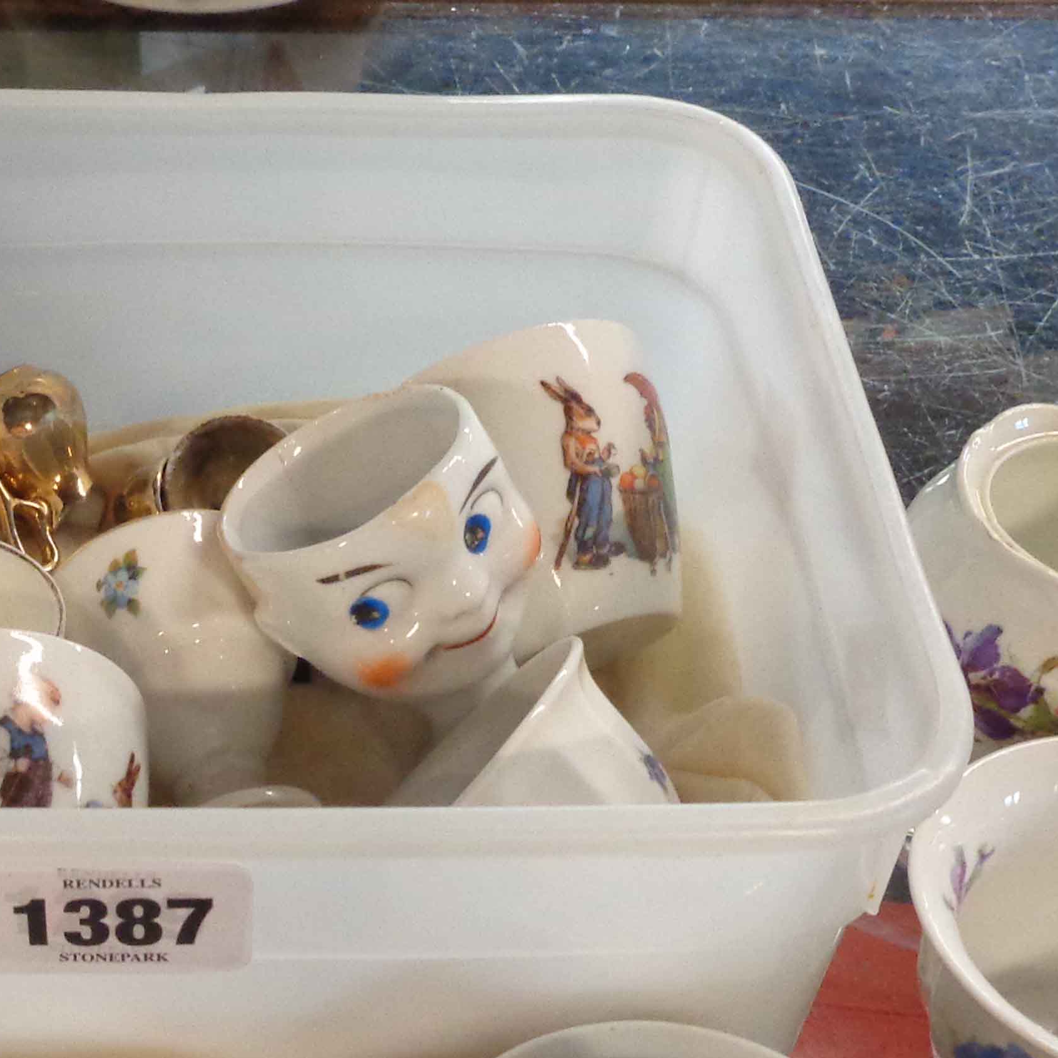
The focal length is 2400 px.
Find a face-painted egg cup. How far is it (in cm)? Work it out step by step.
Pixel: (389, 548)
Edge pixels: (315, 421), (474, 705)
Size in the image = sqrt((474 - 315)^2 + (705 - 421)^2) = 325 px
Actual size ≈ 4.9 cm
Distance from the camera = focal length * actual size / size in the image = 2400 * 4.9 / 325 = 36.2 cm
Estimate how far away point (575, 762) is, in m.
0.34
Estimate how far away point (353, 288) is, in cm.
43.6
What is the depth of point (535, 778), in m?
0.34
